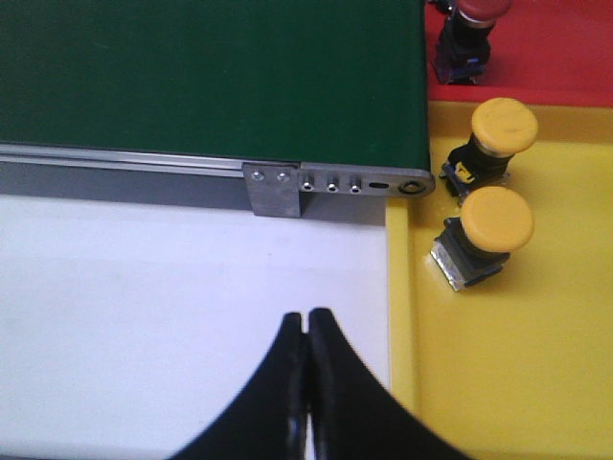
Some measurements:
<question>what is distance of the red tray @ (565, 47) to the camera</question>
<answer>around 40 cm</answer>
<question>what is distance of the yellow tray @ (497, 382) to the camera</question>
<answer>around 29 cm</answer>
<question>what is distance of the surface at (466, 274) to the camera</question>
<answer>around 29 cm</answer>
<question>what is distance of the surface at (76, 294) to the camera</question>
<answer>around 31 cm</answer>
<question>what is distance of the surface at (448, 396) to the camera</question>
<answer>around 29 cm</answer>
